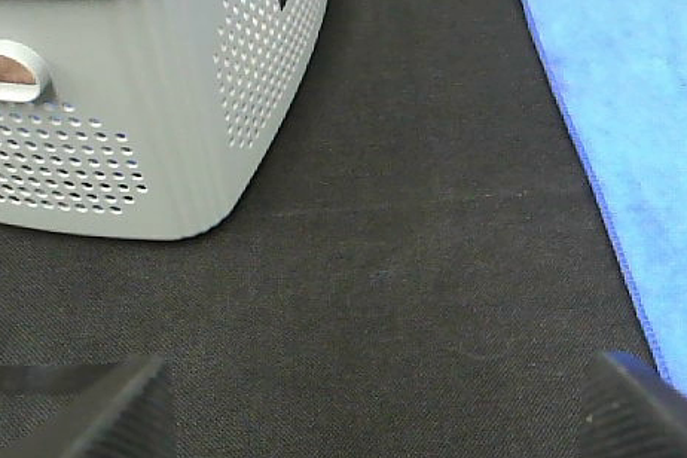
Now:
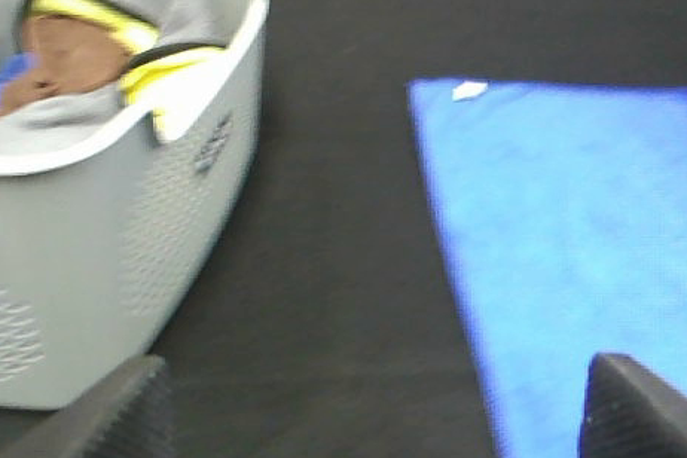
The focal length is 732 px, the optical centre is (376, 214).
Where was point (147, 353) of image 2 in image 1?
[247, 187]
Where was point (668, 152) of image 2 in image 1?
out of view
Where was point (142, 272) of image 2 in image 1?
[237, 101]
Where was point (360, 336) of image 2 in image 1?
[461, 163]
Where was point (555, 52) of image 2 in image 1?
out of view
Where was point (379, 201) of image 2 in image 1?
[471, 29]
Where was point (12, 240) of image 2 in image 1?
[107, 58]
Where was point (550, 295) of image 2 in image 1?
[665, 110]
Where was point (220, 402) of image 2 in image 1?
[326, 230]
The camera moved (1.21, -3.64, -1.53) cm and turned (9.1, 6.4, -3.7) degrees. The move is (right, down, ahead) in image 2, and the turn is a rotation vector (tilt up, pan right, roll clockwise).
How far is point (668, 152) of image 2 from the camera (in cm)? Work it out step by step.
Same point in image 1: out of view, so can't triangulate
Depth ≈ 68.3 cm
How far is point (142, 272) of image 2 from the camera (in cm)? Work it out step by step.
Same point in image 1: (237, 101)
Lens distortion: small
With the camera's turn undone = (237, 101) rotated by (-9.1, -6.4, 3.7) degrees = (156, 205)
Disparity in y = 205 - 272 = -67 px
Pixels from centre = 205 - 214 = -9 px
Depth = (focal length · move down - pixels from centre · move ahead) / disparity = (732 · (-3.64) - (-9) · (-1.53)) / (-67) = (-2664.48 - 13.77) / (-67) = -2678.25 / (-67) = 40.0 cm
